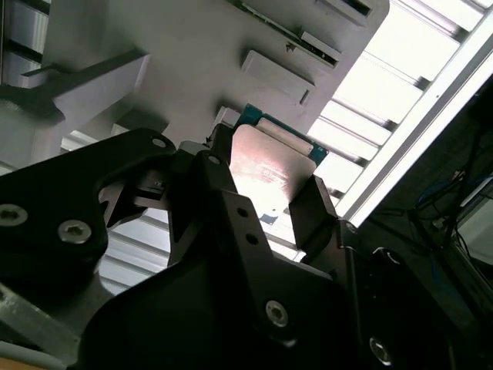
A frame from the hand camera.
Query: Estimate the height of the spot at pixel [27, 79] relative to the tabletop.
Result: Roughly 3.7cm.
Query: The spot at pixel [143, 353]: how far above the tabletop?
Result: Roughly 22.3cm.
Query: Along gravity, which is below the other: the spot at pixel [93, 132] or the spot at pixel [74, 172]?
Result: The spot at pixel [93, 132].
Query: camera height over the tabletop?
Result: Roughly 25.0cm.
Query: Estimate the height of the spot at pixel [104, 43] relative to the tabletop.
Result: Roughly 0.0cm.
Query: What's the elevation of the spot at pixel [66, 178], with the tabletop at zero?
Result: Roughly 18.8cm.
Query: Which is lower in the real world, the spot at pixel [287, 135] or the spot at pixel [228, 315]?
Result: The spot at pixel [287, 135].
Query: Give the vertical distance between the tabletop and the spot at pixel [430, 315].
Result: Roughly 19.8cm.
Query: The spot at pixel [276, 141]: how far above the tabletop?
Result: Roughly 12.4cm.
